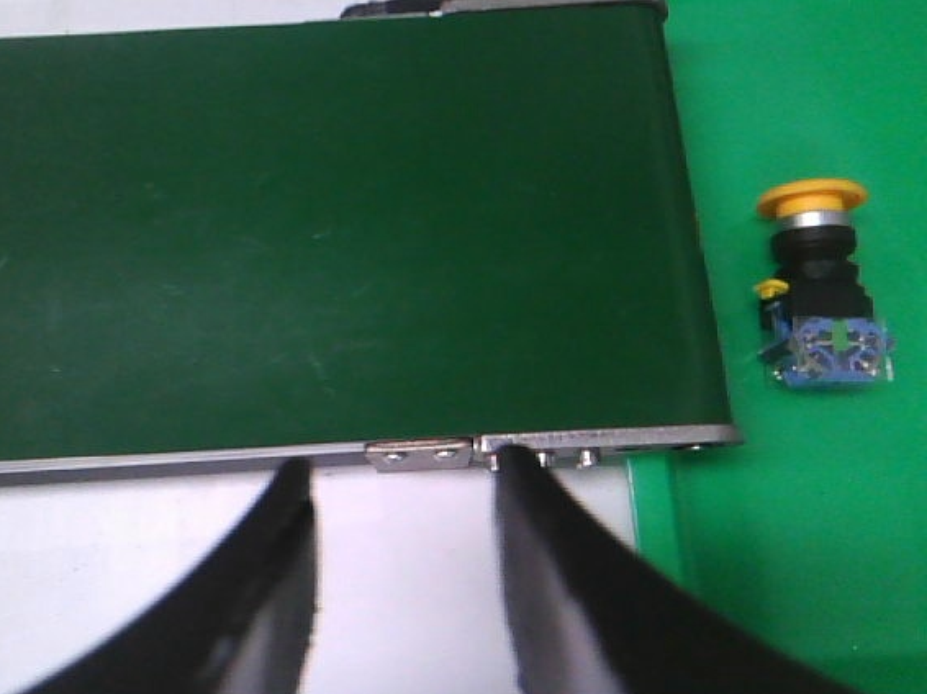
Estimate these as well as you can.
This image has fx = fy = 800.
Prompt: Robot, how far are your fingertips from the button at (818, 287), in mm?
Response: 232 millimeters

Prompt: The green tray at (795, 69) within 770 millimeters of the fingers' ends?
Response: yes

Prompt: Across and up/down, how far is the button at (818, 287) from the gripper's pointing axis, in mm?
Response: right: 146 millimeters; down: 29 millimeters

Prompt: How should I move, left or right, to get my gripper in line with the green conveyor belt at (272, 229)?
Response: left

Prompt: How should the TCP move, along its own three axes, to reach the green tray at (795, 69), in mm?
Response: right: 167 millimeters; up: 38 millimeters; forward: 268 millimeters

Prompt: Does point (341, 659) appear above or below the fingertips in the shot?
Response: below

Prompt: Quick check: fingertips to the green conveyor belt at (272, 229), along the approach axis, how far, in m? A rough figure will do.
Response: 0.15 meters

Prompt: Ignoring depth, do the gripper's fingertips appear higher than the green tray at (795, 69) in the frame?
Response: no

